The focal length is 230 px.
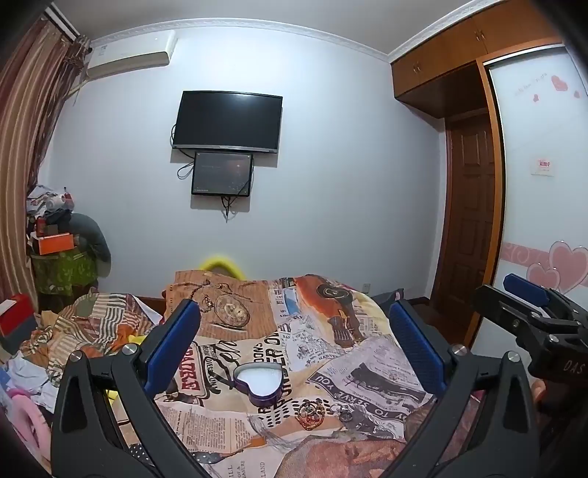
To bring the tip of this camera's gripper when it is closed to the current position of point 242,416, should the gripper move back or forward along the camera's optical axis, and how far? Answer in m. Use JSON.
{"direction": "forward", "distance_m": 0.159}

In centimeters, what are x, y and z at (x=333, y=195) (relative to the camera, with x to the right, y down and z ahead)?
(30.1, -31.6, 169.3)

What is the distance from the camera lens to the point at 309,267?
173.4cm

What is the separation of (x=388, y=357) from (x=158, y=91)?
2.031 m

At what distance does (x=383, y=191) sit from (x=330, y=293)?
1.250m

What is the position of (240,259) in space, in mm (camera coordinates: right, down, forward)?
(-390, 160, 1585)

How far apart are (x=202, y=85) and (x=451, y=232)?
100.11 inches

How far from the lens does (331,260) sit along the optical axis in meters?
1.774

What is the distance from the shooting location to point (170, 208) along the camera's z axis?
1.401 metres

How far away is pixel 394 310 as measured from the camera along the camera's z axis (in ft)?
0.335

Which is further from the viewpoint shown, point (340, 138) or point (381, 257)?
point (381, 257)

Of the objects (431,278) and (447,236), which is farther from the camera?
(431,278)

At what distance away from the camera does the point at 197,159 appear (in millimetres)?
1334

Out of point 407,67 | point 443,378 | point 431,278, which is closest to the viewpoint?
point 443,378

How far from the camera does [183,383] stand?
1.079 feet

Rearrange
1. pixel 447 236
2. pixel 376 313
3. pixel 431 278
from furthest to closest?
pixel 431 278, pixel 447 236, pixel 376 313

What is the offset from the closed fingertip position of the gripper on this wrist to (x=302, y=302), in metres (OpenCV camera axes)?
(0.032, 0.230, 0.768)

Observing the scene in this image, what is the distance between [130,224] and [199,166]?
2.217ft

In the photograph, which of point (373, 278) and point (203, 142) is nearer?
point (203, 142)

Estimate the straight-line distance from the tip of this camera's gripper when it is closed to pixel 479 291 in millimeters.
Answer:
119

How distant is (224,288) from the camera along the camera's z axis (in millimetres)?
805

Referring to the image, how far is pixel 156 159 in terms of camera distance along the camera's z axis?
51.85 inches

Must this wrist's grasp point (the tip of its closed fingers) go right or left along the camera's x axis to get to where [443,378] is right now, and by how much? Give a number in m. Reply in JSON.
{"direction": "right", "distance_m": 0.054}

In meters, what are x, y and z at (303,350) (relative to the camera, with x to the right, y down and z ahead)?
(0.021, 0.275, 0.499)

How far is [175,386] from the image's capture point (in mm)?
316

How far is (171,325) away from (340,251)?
175.3cm

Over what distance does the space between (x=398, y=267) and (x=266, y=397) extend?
77.04 inches
